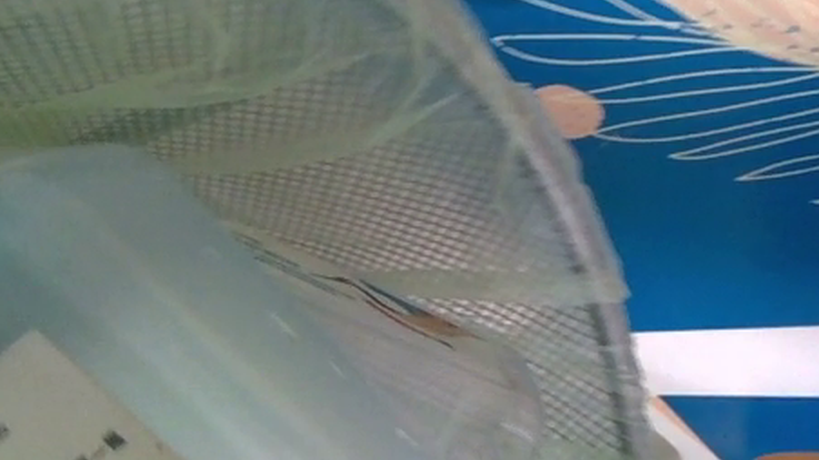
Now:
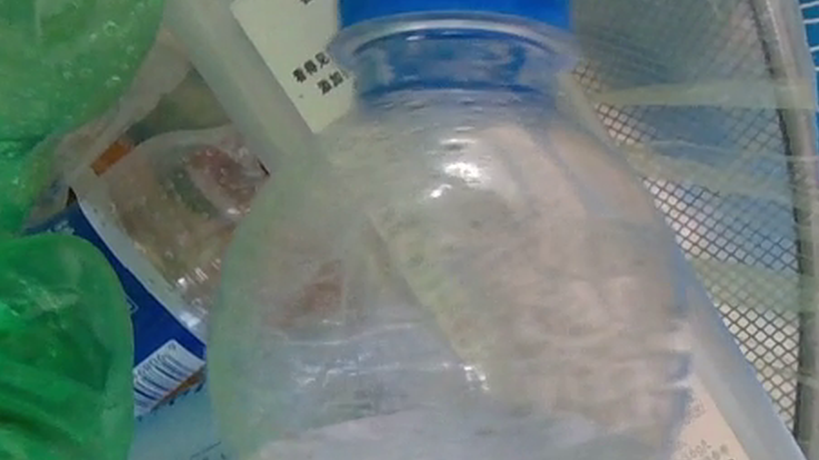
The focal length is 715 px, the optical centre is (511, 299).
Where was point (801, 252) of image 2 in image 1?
[624, 425]
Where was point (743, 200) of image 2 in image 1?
[562, 372]
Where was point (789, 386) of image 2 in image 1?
out of view
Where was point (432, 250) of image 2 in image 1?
out of view
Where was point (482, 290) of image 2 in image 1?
out of view
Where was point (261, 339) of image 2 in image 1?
out of view
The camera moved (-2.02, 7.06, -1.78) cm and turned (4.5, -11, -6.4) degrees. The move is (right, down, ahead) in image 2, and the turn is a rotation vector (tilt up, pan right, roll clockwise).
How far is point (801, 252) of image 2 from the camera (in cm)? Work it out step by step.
Same point in image 1: (624, 425)
Lens distortion: small
Corrected for the turn = (624, 425) rotated by (-4.5, 11, 6.4) degrees = (755, 512)
Disparity in y = 512 - 252 = 260 px
Pixels from centre = 512 - 299 = 213 px
Depth = (focal length * move down - pixels from centre * move ahead) / disparity = (715 * 7.06 - 213 * (-1.78)) / 260 = (5047.9 - (-379.14)) / 260 = 5427.04 / 260 = 20.9 cm
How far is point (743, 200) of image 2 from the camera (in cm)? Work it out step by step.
Same point in image 1: (562, 372)
Lens distortion: small
Corrected for the turn = (562, 372) rotated by (-4.5, 11, 6.4) degrees = (693, 446)
Disparity in y = 446 - 200 = 246 px
Pixels from centre = 446 - 299 = 147 px
Depth = (focal length * move down - pixels from centre * move ahead) / disparity = (715 * 7.06 - 147 * (-1.78)) / 246 = (5047.9 - (-261.66)) / 246 = 5309.56 / 246 = 21.6 cm
